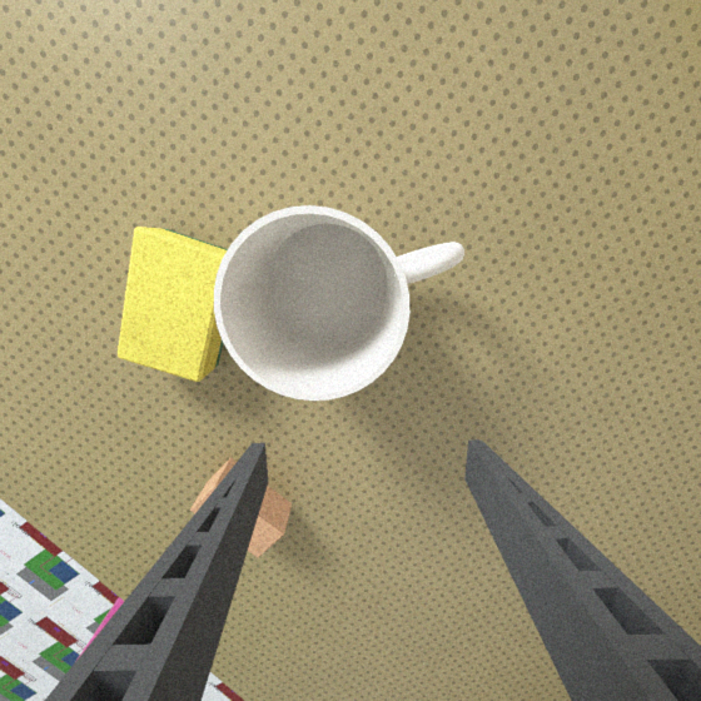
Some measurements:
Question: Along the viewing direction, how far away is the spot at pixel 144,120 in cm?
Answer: 22.0 centimeters

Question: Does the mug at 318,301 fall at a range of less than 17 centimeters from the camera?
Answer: No

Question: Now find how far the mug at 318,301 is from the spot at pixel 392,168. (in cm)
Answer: 9.8 centimeters

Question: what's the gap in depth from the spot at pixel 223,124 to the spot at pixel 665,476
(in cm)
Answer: 6.8 centimeters

